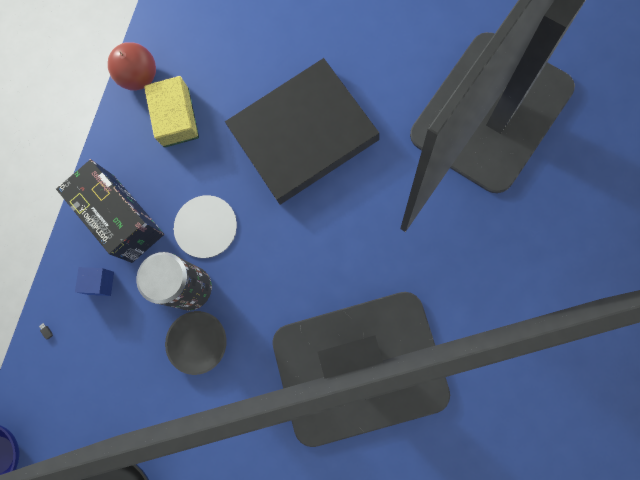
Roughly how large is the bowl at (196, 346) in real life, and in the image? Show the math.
Actual size ~ 8.9 cm
Opposite edges: (196, 311), (196, 374)
Size in the image = 374 - 311 = 63 px
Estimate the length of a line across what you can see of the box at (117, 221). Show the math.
Actual size ~ 14.7 cm
Opposite edges: (75, 172), (143, 251)
Size in the image = sqrt((143 - 75)**2 + (251 - 172)**2) = 104 px
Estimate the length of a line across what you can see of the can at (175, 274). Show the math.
Actual size ~ 6.0 cm
Opposite edges: (168, 305), (180, 258)
Size in the image = sqrt((180 - 168)**2 + (305 - 258)**2) = 49 px
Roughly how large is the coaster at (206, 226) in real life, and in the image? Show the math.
Actual size ~ 9.5 cm
Opposite edges: (174, 226), (236, 226)
Size in the image = 236 - 174 = 62 px
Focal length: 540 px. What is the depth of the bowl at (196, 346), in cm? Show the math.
Depth = focal length * actual size / size in the image = 540 * 8.9 / 63 = 76.3 cm
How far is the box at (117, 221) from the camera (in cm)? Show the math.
Depth = focal length * actual size / size in the image = 540 * 14.7 / 104 = 76.3 cm
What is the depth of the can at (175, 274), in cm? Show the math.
Depth = focal length * actual size / size in the image = 540 * 6.0 / 49 = 66.1 cm
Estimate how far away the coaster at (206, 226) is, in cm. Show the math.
Depth = focal length * actual size / size in the image = 540 * 9.5 / 62 = 82.7 cm
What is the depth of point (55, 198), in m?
1.67
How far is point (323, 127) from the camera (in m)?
0.81
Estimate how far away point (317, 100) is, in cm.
81.6
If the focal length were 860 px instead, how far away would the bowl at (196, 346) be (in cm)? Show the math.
Depth = focal length * actual size / size in the image = 860 * 8.9 / 63 = 121.5 cm
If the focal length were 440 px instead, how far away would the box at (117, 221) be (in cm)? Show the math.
Depth = focal length * actual size / size in the image = 440 * 14.7 / 104 = 62.2 cm
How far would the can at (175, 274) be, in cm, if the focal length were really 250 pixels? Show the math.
Depth = focal length * actual size / size in the image = 250 * 6.0 / 49 = 30.6 cm
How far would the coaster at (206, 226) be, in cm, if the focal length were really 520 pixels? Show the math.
Depth = focal length * actual size / size in the image = 520 * 9.5 / 62 = 79.7 cm
